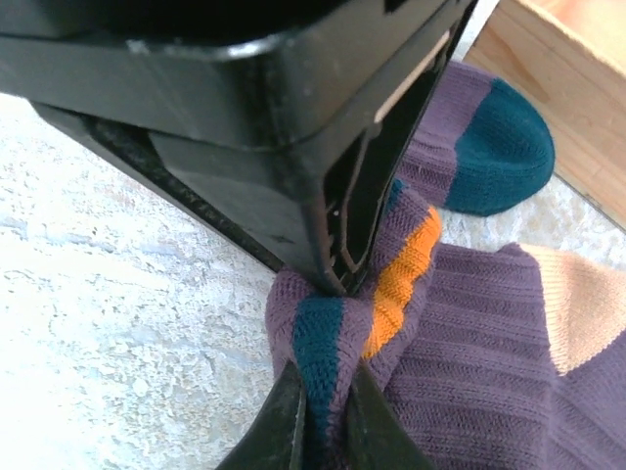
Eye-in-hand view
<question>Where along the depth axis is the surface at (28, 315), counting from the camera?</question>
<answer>11 cm</answer>
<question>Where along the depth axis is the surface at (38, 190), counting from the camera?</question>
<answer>12 cm</answer>
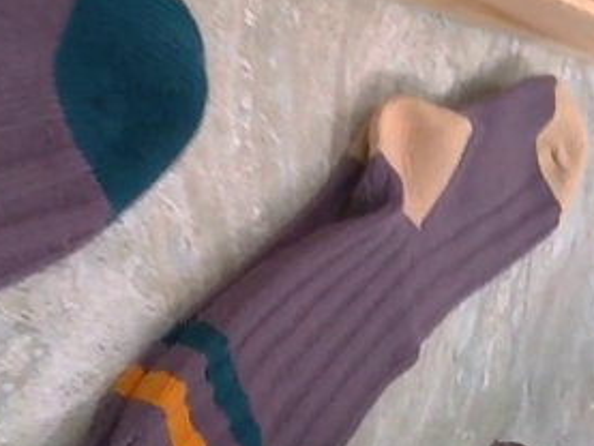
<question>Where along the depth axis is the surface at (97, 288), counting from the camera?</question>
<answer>21 cm</answer>
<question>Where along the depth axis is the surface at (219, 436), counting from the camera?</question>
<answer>24 cm</answer>
